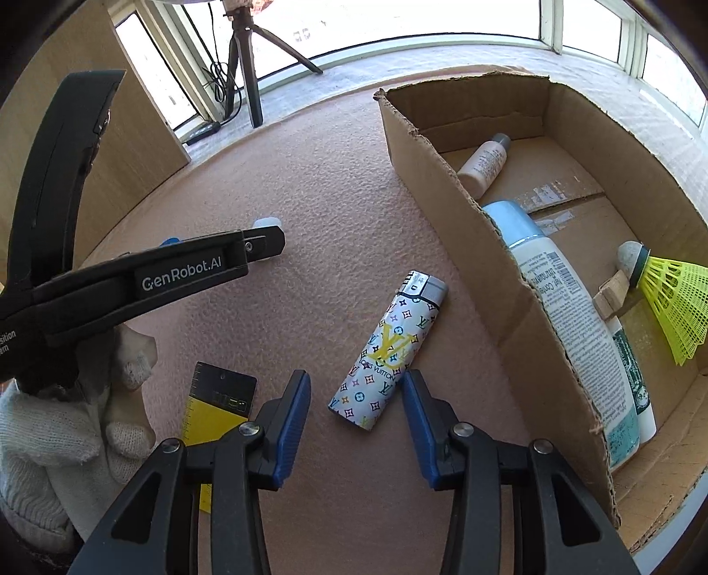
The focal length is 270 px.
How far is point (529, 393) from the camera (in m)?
0.09
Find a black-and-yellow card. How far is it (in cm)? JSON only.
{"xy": [217, 407], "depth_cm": 14.1}
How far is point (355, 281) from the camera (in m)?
0.15
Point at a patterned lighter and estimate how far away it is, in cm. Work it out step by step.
Location: (388, 350)
Opposite edges: (371, 336), (412, 361)
Apparent size = √((412 − 371)² + (361 − 336)²) = 48 px
True size ≈ 2.2 cm
Depth = focal length × true size / apparent size = 270 × 2.2 / 48 = 12.4 cm
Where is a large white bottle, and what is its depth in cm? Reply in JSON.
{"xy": [571, 319], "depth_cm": 8.5}
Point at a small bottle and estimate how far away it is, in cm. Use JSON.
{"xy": [485, 162], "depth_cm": 13.7}
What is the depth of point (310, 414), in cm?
12.9
